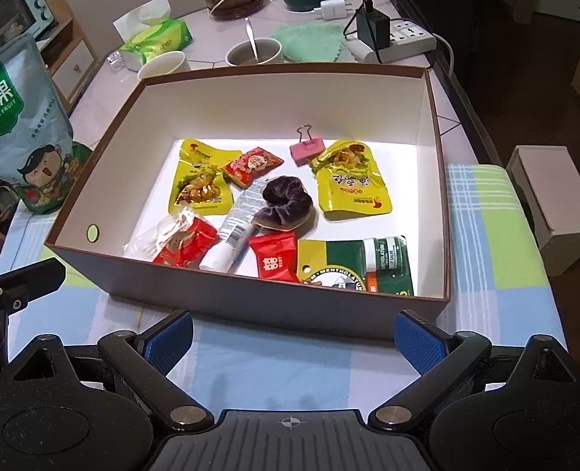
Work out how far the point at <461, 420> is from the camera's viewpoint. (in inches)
approx. 2.0 in

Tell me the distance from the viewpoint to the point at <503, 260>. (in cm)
approx. 31.6 cm

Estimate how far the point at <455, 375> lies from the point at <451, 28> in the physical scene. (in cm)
approx. 110.1 cm

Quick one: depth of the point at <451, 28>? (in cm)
approx. 83.7 cm

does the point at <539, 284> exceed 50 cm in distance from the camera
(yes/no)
no

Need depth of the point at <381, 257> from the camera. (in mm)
approx. 310 mm

